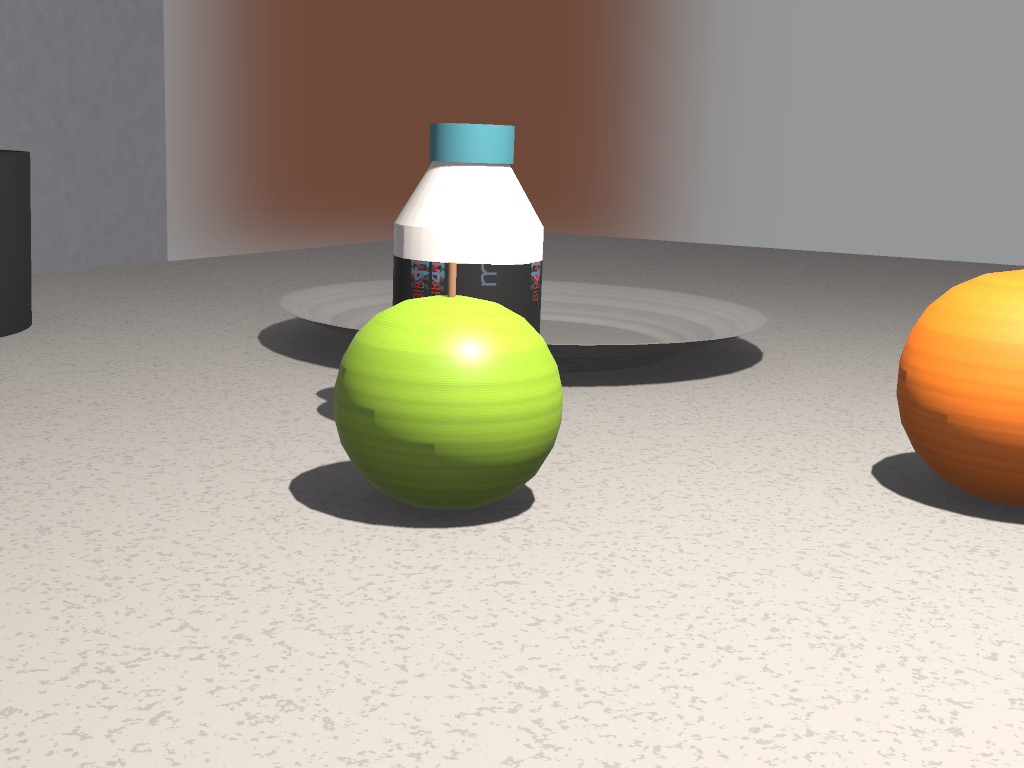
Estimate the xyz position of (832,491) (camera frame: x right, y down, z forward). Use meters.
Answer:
(0.105, 0.035, 0.403)

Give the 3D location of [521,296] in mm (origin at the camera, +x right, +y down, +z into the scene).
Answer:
(3, -30, 424)

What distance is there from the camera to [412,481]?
0.344 metres

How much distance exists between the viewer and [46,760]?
0.697 ft

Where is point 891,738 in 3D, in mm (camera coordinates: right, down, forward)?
(72, 67, 232)

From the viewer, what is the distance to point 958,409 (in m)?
0.369

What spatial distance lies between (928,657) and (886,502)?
12.7 cm

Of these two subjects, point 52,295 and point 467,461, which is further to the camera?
point 52,295

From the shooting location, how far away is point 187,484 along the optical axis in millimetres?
383

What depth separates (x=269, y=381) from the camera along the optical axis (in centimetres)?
55.0

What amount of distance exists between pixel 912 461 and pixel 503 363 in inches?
7.31

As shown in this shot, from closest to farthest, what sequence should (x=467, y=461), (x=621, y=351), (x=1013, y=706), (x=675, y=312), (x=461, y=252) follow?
(x=1013, y=706), (x=467, y=461), (x=461, y=252), (x=621, y=351), (x=675, y=312)

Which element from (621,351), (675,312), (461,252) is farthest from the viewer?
(675,312)

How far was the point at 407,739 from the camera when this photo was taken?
0.737 feet

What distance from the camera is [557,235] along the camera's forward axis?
153.8 centimetres

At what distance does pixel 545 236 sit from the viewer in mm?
1513

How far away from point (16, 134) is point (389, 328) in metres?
5.219

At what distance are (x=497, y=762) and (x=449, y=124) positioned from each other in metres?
0.254

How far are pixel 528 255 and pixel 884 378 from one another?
0.876ft

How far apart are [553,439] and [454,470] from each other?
0.035 m

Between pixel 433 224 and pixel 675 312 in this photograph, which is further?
pixel 675 312

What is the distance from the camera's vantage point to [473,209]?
41.4 centimetres
